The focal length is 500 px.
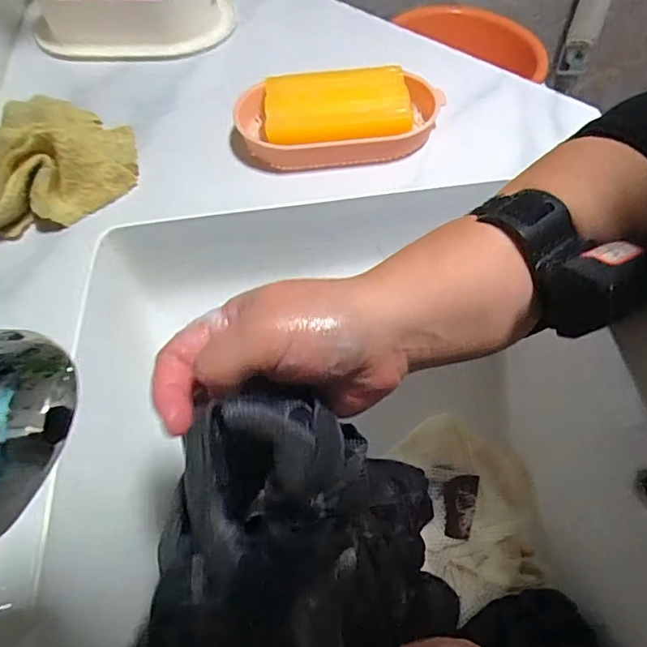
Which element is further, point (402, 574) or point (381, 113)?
point (381, 113)

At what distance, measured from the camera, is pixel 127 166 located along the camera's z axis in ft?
1.264

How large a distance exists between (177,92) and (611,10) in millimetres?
1368

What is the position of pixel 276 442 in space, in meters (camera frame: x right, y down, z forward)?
(-0.019, 0.052, 0.216)

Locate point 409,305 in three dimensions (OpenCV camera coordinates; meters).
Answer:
(0.042, -0.008, 0.234)

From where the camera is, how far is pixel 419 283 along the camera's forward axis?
238 mm

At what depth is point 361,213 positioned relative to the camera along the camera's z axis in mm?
374

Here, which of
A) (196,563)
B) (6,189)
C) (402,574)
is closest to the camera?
(196,563)

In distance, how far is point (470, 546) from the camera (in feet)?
1.085

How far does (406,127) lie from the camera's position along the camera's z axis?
370 mm

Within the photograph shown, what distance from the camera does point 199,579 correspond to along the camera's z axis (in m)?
0.225

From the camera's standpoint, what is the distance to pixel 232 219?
0.368 metres

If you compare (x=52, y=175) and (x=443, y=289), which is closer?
(x=443, y=289)

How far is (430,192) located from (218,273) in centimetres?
16.8

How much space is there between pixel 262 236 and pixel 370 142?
0.103m

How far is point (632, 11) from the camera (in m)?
1.366

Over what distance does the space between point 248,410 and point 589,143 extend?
234mm

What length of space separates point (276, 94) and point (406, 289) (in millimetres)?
229

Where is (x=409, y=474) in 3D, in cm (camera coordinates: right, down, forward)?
(6.6, 11.6, 36.6)

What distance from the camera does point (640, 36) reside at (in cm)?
145.7

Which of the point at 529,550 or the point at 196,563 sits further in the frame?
the point at 529,550

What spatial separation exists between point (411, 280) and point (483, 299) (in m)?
0.038

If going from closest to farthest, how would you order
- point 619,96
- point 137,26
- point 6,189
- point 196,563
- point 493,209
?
point 196,563
point 493,209
point 6,189
point 137,26
point 619,96
